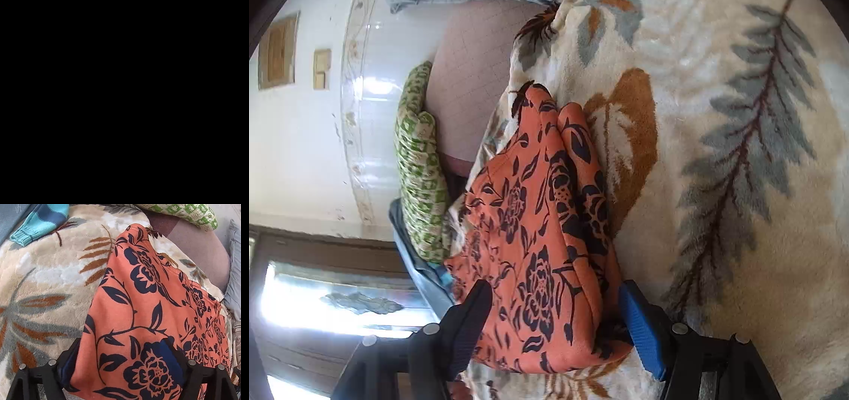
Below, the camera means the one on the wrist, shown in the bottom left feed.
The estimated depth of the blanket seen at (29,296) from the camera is four inches.
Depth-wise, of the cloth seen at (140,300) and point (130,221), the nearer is the cloth seen at (140,300).
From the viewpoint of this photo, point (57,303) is five inches away.
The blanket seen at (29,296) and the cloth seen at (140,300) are five inches apart.
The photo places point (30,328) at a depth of four inches.
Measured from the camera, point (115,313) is four inches away.
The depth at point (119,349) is four inches.
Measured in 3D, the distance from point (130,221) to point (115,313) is eleven inches.
